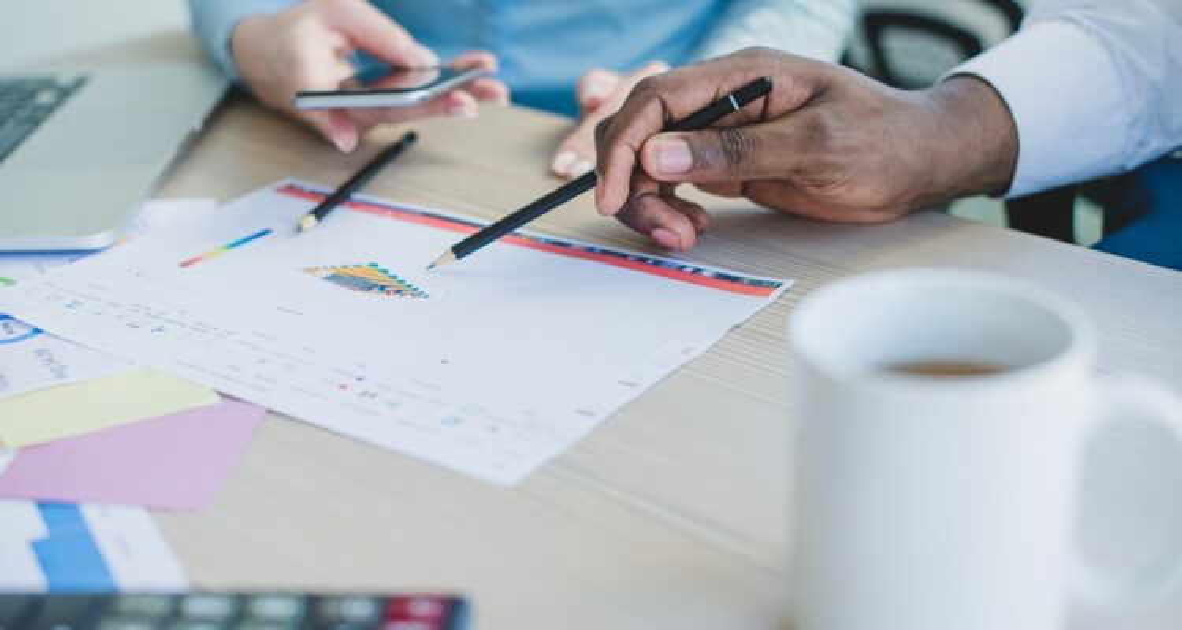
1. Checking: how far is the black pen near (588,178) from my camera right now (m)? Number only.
0.730
